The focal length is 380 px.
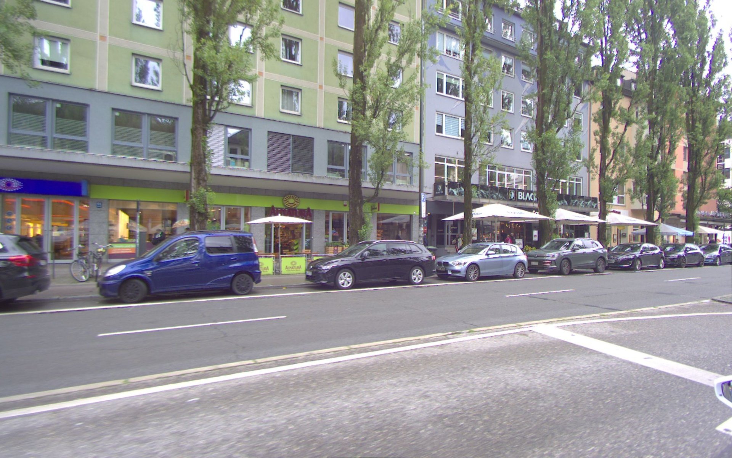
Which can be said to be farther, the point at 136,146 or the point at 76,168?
the point at 136,146

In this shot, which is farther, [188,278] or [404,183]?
[404,183]

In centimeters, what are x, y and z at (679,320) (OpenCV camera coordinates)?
(542, 148, 654)

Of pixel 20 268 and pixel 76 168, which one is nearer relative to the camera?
pixel 20 268

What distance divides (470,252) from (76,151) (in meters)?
16.4

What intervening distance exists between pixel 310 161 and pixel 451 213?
958 centimetres

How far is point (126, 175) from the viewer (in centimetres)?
1785

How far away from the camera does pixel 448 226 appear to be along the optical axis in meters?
28.9

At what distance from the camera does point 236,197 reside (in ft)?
66.9

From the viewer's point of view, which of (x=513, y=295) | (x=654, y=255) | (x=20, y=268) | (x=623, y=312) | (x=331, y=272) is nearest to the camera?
(x=623, y=312)

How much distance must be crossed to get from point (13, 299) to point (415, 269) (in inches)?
401

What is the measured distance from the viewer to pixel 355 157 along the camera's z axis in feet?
58.2

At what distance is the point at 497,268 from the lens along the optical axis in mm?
14720

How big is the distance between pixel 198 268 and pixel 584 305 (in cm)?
925

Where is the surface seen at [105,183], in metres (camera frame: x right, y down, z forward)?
(-12.27, -2.15, 17.47)

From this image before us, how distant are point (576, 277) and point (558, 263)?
2294mm

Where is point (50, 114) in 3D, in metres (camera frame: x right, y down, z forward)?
(-14.13, -5.00, 16.67)

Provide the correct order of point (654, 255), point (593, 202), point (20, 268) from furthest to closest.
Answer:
point (593, 202) > point (654, 255) > point (20, 268)

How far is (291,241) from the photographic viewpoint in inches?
1013

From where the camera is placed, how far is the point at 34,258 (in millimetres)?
8195

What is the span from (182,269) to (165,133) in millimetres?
12116

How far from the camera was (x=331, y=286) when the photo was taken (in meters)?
11.6

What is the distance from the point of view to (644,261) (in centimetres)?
2066
